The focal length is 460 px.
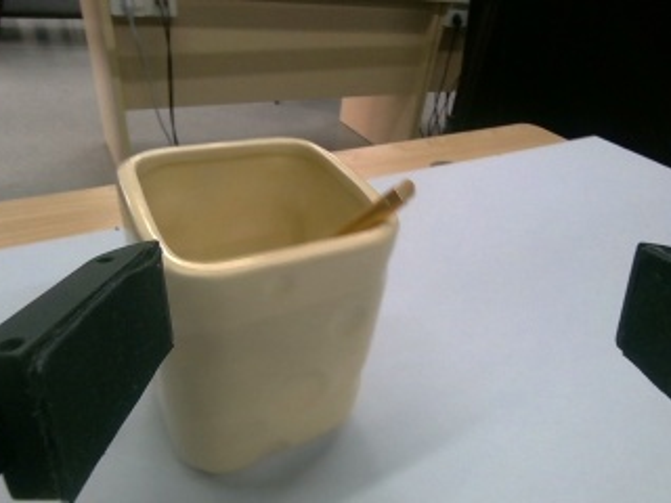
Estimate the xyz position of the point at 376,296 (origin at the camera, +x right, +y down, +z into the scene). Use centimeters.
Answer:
(1.5, 1.6, 16.5)

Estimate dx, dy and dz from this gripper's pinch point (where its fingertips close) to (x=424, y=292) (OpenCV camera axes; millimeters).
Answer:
(46, 21, 186)

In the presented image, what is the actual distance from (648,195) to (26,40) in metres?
3.80

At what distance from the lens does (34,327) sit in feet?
0.20

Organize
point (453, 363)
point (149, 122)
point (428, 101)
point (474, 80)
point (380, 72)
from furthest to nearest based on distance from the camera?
point (149, 122) → point (428, 101) → point (380, 72) → point (474, 80) → point (453, 363)

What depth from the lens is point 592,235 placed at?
385 millimetres

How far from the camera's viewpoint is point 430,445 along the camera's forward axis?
210 millimetres

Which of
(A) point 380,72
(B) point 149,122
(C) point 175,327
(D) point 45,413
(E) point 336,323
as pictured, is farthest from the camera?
(B) point 149,122

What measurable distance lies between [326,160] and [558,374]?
0.18 metres

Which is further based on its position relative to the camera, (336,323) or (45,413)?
(336,323)

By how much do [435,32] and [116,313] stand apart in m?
1.90

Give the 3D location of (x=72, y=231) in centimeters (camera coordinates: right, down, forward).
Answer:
(-19.9, -1.5, 34.6)

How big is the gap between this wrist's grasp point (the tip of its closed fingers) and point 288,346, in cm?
5.5

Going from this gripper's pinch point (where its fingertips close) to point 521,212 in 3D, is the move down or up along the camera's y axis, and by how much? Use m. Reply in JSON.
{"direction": "up", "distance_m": 0.041}

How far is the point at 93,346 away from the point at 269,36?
5.244 ft

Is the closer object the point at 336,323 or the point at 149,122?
the point at 336,323

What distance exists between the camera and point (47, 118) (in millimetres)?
2117

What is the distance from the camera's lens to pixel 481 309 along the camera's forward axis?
0.29 metres

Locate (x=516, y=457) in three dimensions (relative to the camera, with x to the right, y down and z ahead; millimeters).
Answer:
(85, 96, 209)

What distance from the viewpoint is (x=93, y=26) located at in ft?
4.62

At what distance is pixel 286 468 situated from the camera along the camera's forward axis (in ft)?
0.64

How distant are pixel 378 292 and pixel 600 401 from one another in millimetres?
162

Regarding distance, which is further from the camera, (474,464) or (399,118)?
(399,118)

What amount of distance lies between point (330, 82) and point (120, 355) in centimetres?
174.0

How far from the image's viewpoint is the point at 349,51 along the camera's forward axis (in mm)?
1648

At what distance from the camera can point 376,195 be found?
0.17 metres

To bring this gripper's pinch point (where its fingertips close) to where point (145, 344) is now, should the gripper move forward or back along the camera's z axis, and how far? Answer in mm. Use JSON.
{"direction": "back", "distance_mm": 27}
